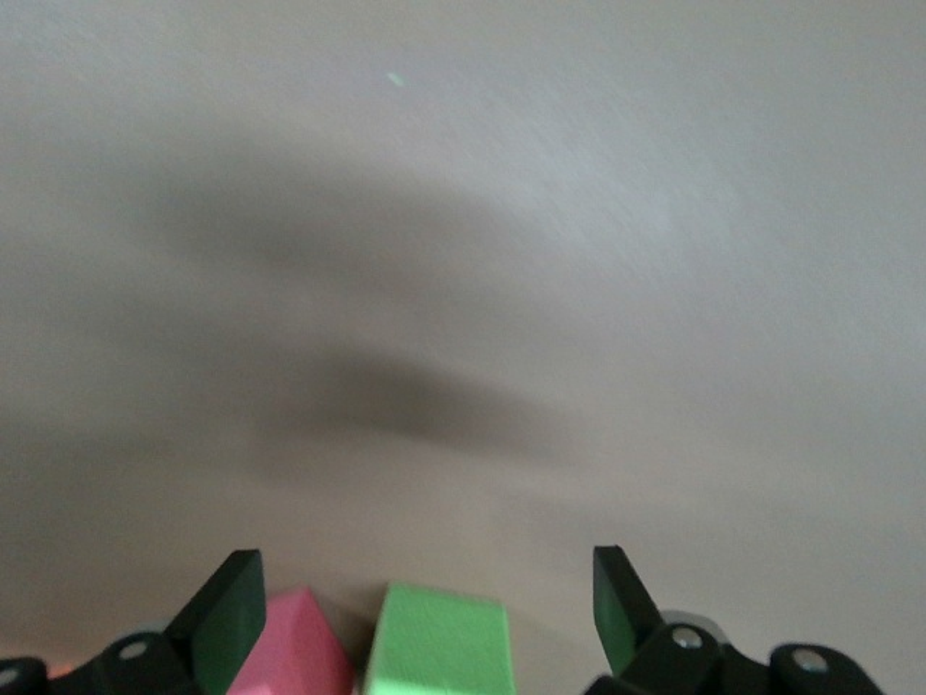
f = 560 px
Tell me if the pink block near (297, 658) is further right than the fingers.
no
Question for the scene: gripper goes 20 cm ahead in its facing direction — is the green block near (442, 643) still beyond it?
no
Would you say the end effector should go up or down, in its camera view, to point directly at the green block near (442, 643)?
down
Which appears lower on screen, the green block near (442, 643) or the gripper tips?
the green block near (442, 643)
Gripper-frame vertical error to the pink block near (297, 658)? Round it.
down 9 cm
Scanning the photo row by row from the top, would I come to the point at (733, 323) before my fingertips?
yes
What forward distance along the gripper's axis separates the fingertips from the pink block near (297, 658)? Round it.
7 cm
